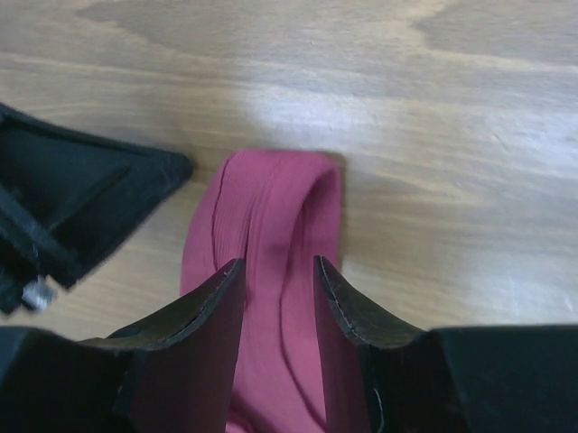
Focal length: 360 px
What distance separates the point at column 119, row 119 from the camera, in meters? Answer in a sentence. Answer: From the viewpoint of this photo, the point at column 119, row 119 is 0.211 m away.
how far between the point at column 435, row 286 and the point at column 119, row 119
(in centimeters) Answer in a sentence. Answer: The distance separating the point at column 435, row 286 and the point at column 119, row 119 is roughly 19.9 cm.
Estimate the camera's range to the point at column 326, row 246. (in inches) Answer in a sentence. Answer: The estimated depth of the point at column 326, row 246 from the camera is 7.2 in.
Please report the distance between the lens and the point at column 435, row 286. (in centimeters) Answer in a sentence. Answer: Relative to the camera, the point at column 435, row 286 sits at a depth of 17.4 cm.
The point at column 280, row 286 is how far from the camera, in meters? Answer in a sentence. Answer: From where the picture was taken, the point at column 280, row 286 is about 0.190 m away.
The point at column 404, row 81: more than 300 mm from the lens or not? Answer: no
